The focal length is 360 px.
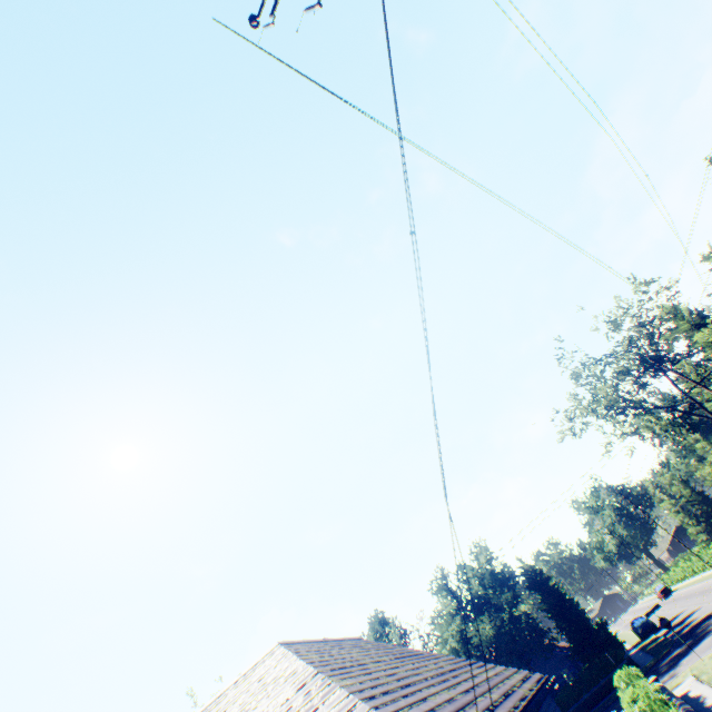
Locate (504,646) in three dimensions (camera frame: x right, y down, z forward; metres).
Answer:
(13.43, 26.30, 32.19)

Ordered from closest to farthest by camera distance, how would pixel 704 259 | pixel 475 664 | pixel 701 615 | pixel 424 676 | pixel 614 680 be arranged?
pixel 424 676
pixel 475 664
pixel 614 680
pixel 704 259
pixel 701 615

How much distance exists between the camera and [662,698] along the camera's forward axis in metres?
9.62

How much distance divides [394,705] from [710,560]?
60.0 m

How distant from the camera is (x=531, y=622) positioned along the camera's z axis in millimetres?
30453

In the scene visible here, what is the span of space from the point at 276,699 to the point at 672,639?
3459 centimetres

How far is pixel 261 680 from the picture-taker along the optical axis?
945cm

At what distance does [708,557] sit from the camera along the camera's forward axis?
142 ft

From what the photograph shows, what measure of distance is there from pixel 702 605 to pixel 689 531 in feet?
176

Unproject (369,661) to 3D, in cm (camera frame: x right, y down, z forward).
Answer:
(38, 840, 979)

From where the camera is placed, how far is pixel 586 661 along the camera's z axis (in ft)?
97.8

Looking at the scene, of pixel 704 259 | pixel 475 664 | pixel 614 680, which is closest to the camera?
pixel 475 664

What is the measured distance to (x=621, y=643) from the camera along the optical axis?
3006 centimetres

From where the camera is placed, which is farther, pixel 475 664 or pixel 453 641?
pixel 453 641

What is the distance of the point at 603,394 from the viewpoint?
38344mm

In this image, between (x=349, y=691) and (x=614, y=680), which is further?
(x=614, y=680)

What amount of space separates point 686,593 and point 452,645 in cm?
3359

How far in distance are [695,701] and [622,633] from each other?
64.7 metres

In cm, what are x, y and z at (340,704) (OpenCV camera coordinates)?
(-27, 626, 639)

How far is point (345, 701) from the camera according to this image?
20.9 ft

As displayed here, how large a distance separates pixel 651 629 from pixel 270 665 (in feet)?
153

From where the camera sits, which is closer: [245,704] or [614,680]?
[245,704]

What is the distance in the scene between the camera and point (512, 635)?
34312 mm
